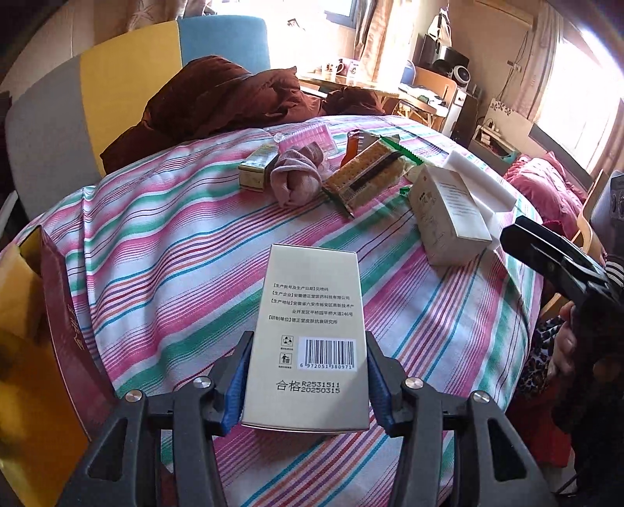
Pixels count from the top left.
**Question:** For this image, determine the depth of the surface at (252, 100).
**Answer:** 30.6 centimeters

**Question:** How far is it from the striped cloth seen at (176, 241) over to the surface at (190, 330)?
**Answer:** 8.3 centimeters

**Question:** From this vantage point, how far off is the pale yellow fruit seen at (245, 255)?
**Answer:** This photo doesn't show any pale yellow fruit.

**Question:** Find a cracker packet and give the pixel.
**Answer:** (367, 175)

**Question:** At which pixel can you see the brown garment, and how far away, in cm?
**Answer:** (218, 97), 28.4 centimeters

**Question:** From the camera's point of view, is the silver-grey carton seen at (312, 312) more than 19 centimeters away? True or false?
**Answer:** false

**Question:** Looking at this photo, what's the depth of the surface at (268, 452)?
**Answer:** 10.5 centimeters

